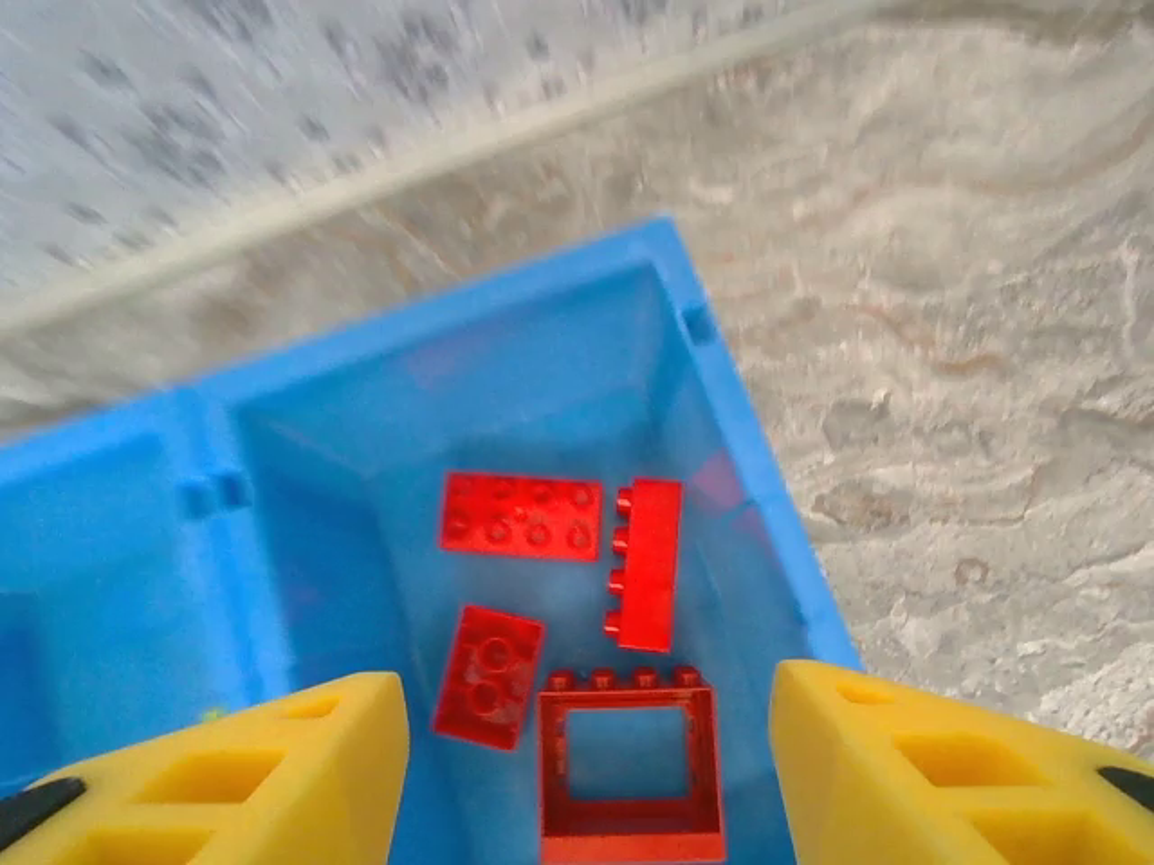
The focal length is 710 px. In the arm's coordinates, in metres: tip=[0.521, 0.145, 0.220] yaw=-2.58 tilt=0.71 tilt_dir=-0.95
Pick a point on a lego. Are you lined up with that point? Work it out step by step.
Lego: pixel (610, 829)
Where the gripper would land if it went straight down: (614, 650)
Offset right in the image ≈ -0.003 m
Offset up in the image ≈ -0.059 m
Image right, in the arm's axes = (cos(yaw), sin(yaw)) = (cos(-2.58), sin(-2.58)) = (-0.846, -0.533)
Image up, in the arm's axes = (-sin(yaw), cos(yaw)) = (0.533, -0.846)
Move = offset right × image right + offset up × image up = -0.003 × (-0.846, -0.533) + (-0.059) × (0.533, -0.846) = (-0.029, 0.052) m
Goal = tip + move = (0.521, 0.145) + (-0.029, 0.052) = (0.492, 0.197) m
Length of the move = √((-0.029)² + 0.052²) = 0.060 m
Lined up (within 0.02 m)? 0.060 ≥ 0.02, so no
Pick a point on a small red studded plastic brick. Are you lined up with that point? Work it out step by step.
Small red studded plastic brick: pixel (498, 514)
Where the gripper would land if it went straight down: (614, 650)
Offset right in the image ≈ -0.045 m
Offset up in the image ≈ 0.054 m
Image right, in the arm's axes = (cos(yaw), sin(yaw)) = (cos(-2.58), sin(-2.58)) = (-0.846, -0.533)
Image up, in the arm's axes = (-sin(yaw), cos(yaw)) = (0.533, -0.846)
Move = offset right × image right + offset up × image up = -0.045 × (-0.846, -0.533) + 0.054 × (0.533, -0.846) = (0.067, -0.022) m
Goal = tip + move = (0.521, 0.145) + (0.067, -0.022) = (0.588, 0.123) m
Length of the move = √(0.067² + (-0.022)²) = 0.071 m
Lined up (within 0.02 m)? 0.071 ≥ 0.02, so no
